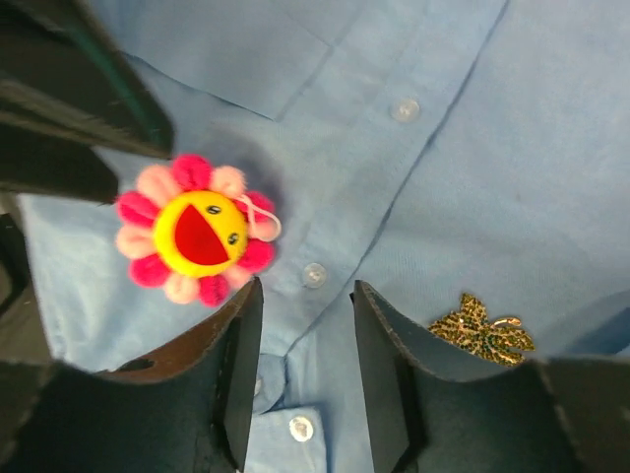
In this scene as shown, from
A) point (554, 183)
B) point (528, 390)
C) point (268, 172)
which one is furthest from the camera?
point (268, 172)

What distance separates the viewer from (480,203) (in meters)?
0.156

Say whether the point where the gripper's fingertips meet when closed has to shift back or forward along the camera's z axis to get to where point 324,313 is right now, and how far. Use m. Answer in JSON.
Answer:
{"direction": "forward", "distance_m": 0.031}

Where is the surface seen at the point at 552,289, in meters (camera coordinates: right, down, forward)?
(0.093, 0.020, 0.148)

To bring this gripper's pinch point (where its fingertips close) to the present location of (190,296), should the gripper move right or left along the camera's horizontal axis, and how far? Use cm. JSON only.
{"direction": "left", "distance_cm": 5.5}

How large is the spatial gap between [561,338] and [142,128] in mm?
168

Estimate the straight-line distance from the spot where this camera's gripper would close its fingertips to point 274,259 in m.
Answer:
0.042

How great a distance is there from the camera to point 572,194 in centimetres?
14.6

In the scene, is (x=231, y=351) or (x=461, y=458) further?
(x=231, y=351)

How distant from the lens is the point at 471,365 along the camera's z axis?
0.072 meters

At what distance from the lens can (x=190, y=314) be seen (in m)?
0.195

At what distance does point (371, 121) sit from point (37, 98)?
0.400 feet

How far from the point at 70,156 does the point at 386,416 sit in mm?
152

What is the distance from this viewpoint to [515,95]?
153mm

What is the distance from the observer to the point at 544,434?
3.3cm

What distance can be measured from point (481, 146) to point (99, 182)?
159 millimetres

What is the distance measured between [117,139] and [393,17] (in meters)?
0.128

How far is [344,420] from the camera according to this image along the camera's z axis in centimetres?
17.4

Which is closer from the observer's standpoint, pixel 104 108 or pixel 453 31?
pixel 104 108

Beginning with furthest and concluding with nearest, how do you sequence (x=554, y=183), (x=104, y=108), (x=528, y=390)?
(x=554, y=183), (x=104, y=108), (x=528, y=390)

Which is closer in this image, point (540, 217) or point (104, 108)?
point (104, 108)

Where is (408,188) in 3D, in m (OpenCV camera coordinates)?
(0.041, -0.021, 0.165)

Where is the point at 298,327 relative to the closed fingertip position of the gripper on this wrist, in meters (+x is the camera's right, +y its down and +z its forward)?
(-0.005, 0.021, 0.031)

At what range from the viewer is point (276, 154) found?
0.184 meters

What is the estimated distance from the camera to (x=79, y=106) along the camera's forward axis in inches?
4.09

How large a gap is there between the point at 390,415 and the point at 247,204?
115mm

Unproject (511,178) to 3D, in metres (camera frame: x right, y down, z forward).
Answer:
(0.079, -0.023, 0.153)
